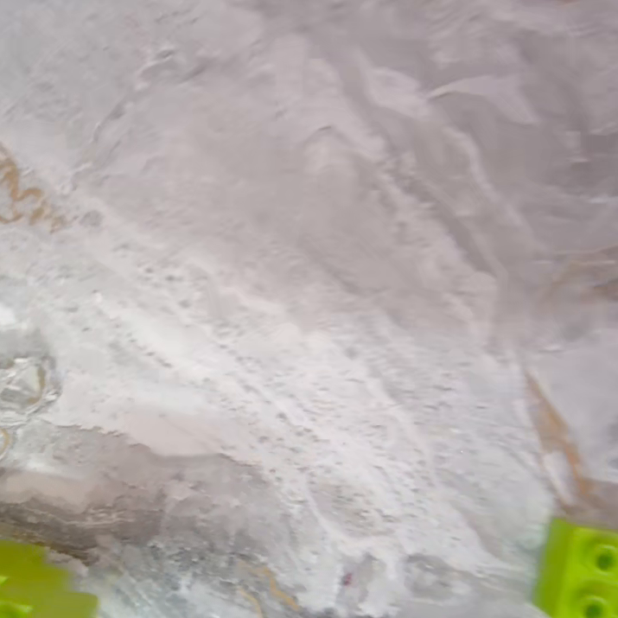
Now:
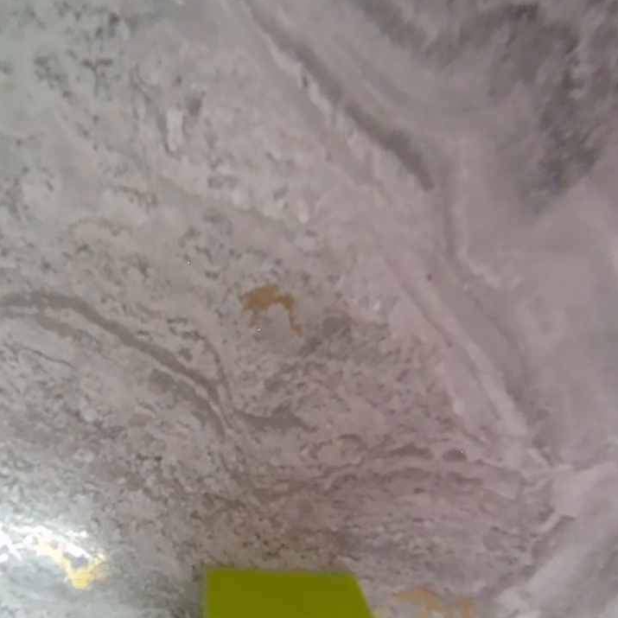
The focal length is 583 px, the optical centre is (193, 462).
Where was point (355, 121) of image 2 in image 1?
out of view
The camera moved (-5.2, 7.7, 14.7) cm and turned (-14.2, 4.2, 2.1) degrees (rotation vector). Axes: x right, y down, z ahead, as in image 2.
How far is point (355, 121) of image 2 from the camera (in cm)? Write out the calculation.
Same point in image 1: out of view, so can't triangulate
Depth by eye ≈ 9.6 cm
